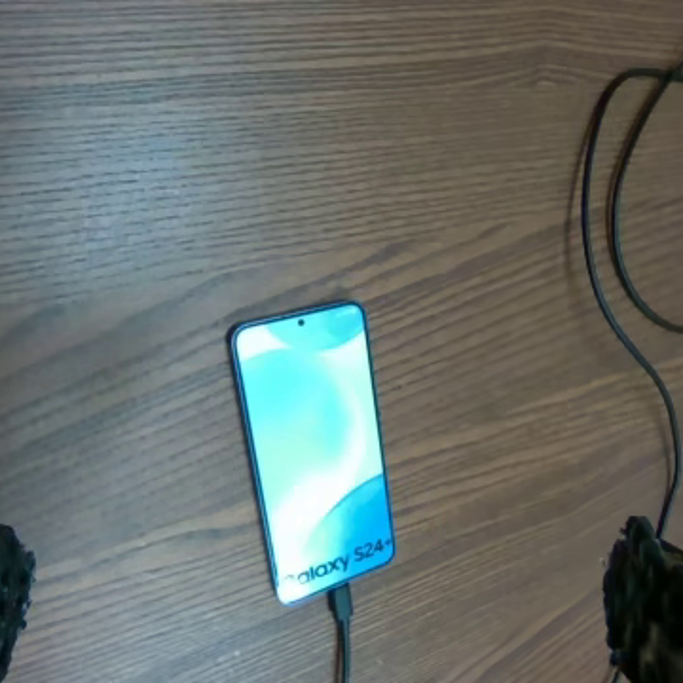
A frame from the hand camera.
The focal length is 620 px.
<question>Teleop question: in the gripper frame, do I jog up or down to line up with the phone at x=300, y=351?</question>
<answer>The gripper should go down.</answer>
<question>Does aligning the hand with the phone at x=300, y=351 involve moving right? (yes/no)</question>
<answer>No</answer>
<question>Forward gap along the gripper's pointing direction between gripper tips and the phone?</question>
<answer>It's 0.21 m.</answer>
